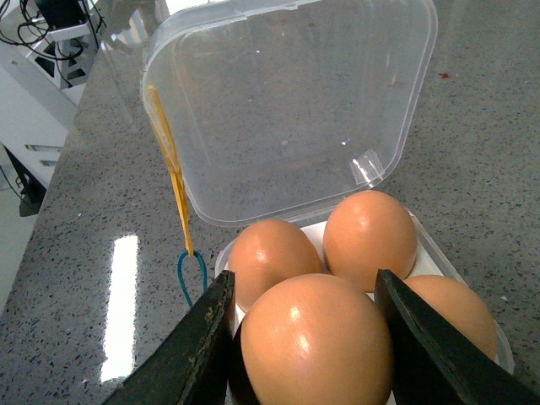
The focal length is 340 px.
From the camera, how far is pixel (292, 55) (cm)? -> around 12.7 centimetres
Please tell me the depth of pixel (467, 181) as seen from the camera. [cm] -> around 22.7 centimetres
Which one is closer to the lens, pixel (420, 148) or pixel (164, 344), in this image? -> pixel (164, 344)
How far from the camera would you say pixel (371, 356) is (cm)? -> around 7.2 centimetres
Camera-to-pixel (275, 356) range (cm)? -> around 7.3 centimetres
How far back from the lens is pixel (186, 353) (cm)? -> around 6.5 centimetres
